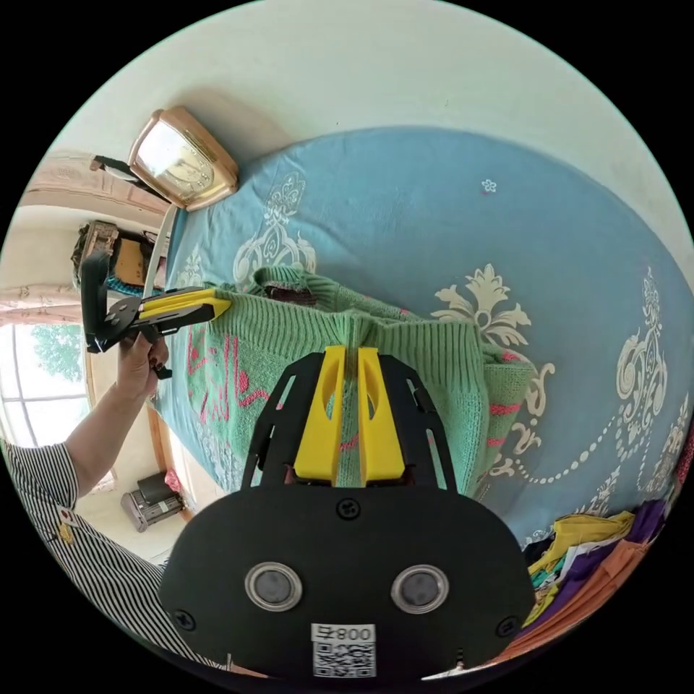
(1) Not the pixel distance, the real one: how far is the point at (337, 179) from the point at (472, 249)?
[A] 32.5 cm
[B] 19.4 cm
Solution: [A]
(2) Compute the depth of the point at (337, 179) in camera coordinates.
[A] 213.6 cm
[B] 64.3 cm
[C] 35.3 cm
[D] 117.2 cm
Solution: [C]
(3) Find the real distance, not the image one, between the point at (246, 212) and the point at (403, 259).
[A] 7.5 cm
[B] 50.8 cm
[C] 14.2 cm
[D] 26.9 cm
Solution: [B]
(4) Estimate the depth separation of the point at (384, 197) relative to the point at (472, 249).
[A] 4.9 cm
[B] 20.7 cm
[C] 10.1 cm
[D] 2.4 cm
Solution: [A]
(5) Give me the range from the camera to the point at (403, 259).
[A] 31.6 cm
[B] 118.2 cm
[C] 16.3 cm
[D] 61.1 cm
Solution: [A]
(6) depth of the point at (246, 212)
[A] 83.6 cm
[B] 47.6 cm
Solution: [B]
